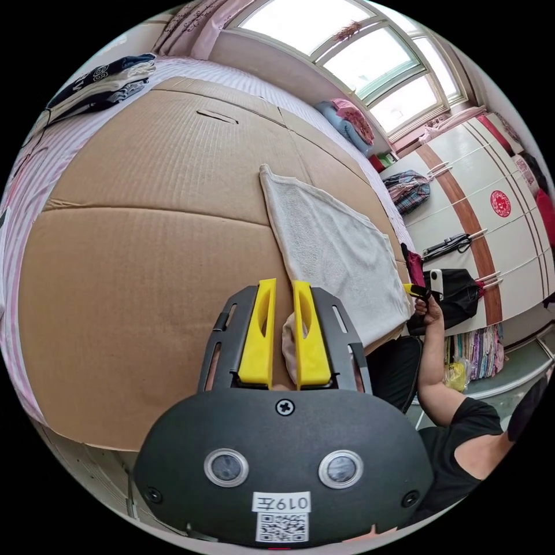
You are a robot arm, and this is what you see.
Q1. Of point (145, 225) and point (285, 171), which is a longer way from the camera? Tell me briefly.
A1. Depth comparison of point (145, 225) and point (285, 171): the farther is point (285, 171).

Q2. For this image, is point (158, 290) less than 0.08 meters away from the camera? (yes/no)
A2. No.

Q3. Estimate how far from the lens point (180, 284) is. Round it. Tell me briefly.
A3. Point (180, 284) appears at a camera distance of 0.20 meters.

